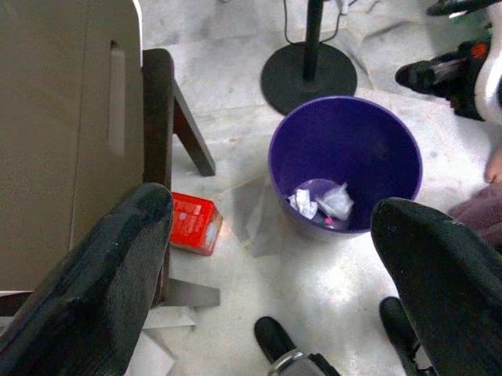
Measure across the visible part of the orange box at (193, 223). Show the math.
Real span ≈ 11.9 cm
Opposite edges: (187, 250), (199, 197)
Span in pixels = sqrt((199 - 187)^2 + (250 - 197)^2) = 54 px
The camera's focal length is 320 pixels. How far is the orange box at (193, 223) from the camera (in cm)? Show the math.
Depth = focal length * real span / span in pixels = 320 * 11.9 / 54 = 70.5 cm
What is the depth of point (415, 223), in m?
0.080
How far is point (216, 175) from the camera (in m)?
0.861
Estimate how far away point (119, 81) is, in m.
0.307
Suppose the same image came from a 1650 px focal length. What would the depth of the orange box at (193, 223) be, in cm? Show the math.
Depth = focal length * real span / span in pixels = 1650 * 11.9 / 54 = 363.6 cm
